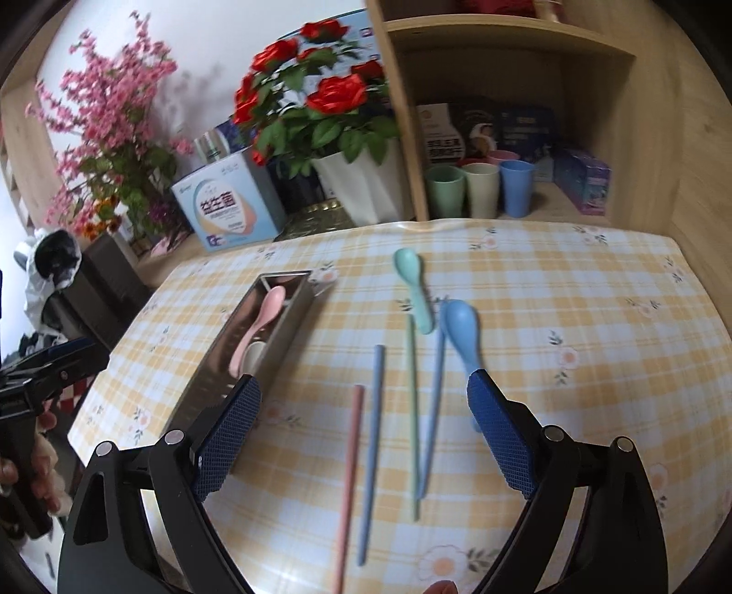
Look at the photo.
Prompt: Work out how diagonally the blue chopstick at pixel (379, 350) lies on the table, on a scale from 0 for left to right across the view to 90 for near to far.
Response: ~79°

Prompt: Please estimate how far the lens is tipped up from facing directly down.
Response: ~50°

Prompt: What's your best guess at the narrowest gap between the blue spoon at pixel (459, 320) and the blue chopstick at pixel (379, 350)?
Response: ~0.067 m

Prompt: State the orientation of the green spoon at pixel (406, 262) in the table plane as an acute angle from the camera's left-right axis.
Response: ~90°

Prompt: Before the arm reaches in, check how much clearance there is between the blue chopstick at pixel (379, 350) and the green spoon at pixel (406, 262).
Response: ~0.047 m

